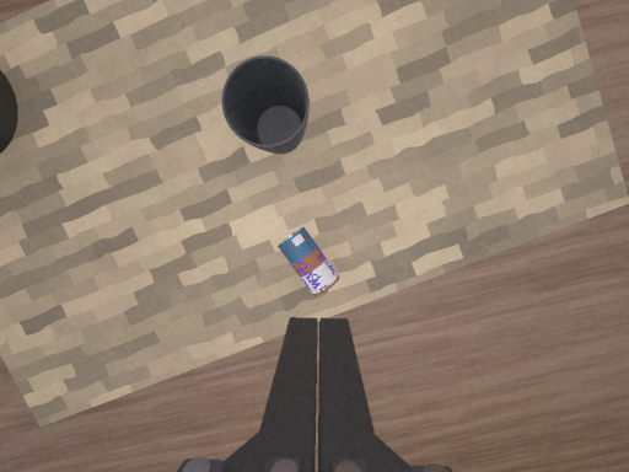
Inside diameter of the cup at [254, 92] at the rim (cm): 4.7 cm
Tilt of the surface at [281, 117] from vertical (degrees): 90 degrees
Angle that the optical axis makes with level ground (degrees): 83 degrees
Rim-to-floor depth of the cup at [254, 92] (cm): 7.0 cm
